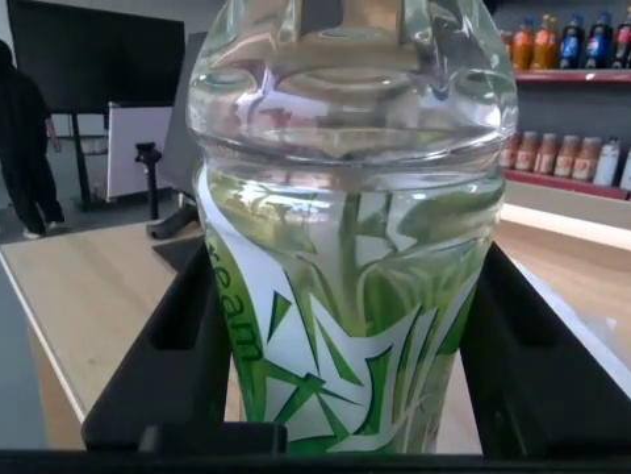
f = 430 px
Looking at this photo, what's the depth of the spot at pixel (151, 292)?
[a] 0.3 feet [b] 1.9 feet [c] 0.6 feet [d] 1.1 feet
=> [b]
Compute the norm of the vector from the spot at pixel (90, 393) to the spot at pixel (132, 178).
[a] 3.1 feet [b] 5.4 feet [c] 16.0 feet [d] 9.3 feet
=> [a]
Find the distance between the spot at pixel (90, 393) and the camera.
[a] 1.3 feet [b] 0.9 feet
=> [a]
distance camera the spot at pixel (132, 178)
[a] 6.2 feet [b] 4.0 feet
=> [b]
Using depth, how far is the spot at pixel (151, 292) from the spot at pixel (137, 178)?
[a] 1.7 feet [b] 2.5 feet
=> [b]
